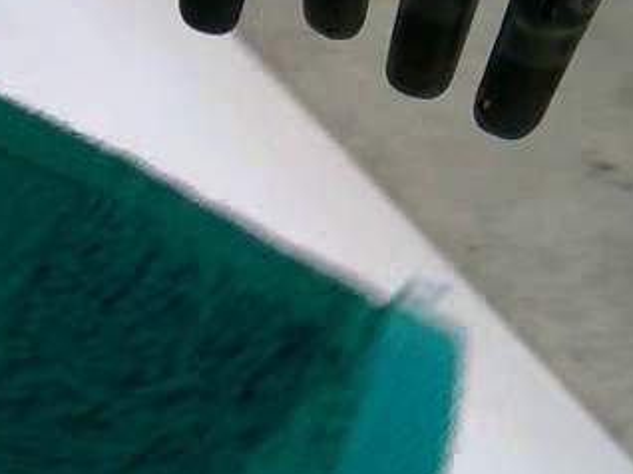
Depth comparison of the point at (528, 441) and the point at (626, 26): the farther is the point at (626, 26).
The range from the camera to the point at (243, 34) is 56 centimeters.
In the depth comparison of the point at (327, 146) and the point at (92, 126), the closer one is the point at (92, 126).
